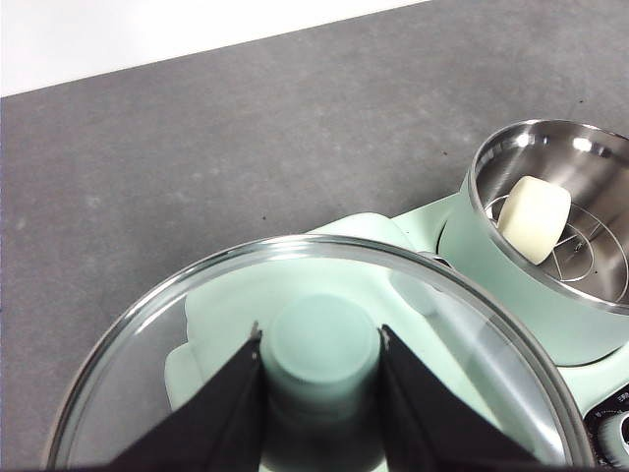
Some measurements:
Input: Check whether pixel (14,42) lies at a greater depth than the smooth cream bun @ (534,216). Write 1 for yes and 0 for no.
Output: 1
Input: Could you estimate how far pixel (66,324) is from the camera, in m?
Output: 0.358
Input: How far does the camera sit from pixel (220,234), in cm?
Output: 42.0
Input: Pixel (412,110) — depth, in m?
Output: 0.545
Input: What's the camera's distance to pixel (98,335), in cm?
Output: 35.5
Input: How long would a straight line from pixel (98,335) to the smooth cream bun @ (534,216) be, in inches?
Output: 13.2
